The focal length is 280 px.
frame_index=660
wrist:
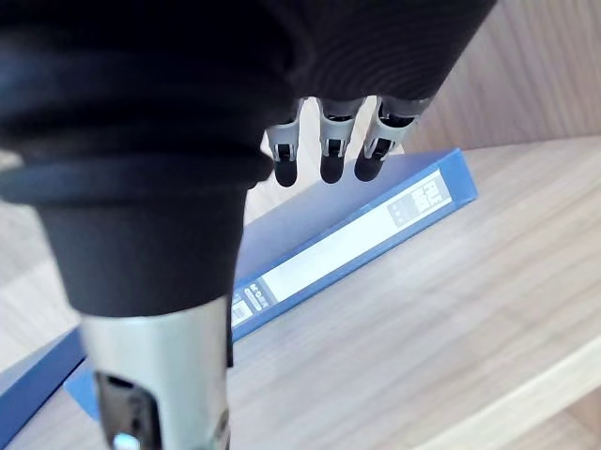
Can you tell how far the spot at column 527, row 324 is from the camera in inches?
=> Approx. 3.9 in.
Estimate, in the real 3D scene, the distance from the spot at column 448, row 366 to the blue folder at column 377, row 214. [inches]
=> Approx. 5.3 in.
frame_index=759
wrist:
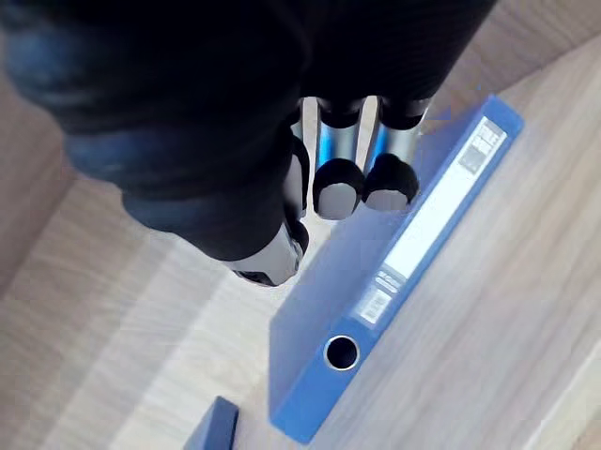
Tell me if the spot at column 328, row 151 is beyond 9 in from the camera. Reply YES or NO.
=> NO.
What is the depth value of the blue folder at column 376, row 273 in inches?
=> Approx. 9.6 in.
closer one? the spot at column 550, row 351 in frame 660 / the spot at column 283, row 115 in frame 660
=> The spot at column 283, row 115 in frame 660.
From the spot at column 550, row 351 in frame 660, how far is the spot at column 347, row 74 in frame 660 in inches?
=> Approx. 4.0 in.
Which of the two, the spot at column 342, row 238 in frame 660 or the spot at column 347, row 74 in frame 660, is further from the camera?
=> The spot at column 342, row 238 in frame 660.
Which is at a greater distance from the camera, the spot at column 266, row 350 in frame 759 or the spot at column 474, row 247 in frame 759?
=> The spot at column 266, row 350 in frame 759.
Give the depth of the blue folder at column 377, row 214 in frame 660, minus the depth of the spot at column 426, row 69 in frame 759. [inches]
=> 5.6 in.
